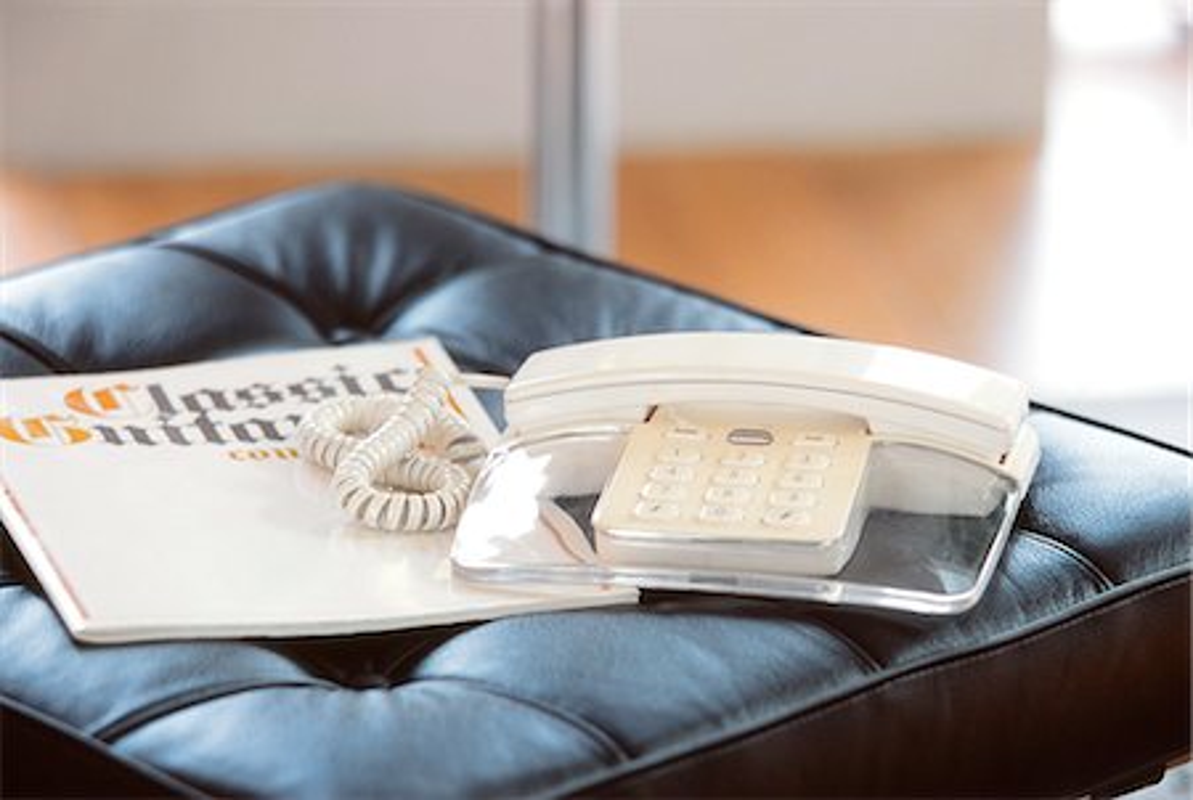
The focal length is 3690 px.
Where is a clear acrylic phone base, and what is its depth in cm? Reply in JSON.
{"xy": [738, 515], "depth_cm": 147.6}
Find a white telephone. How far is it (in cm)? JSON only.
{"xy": [701, 446], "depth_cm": 152.1}
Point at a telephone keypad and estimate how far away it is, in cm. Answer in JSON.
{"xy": [738, 480], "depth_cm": 149.8}
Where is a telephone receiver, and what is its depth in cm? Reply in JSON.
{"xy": [780, 385], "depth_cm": 153.0}
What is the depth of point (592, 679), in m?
1.415
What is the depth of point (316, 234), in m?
1.896
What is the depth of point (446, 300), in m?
1.821
